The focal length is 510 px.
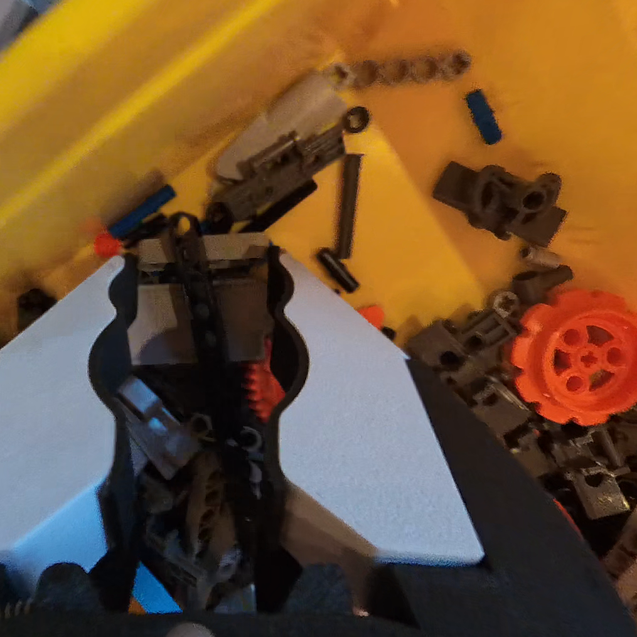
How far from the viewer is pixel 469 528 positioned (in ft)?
0.238

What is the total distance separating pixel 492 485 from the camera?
0.259 feet

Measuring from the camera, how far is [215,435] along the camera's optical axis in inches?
5.87

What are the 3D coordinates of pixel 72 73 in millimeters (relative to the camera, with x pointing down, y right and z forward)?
(-29, -29, 53)

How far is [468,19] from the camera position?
0.138 metres

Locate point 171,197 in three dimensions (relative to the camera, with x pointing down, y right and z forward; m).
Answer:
(-0.037, -0.046, 0.146)

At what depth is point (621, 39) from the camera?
112 mm

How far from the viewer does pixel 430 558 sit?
68 mm

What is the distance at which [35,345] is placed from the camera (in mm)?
88

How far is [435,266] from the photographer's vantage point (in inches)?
6.64

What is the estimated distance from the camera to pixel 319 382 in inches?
3.58
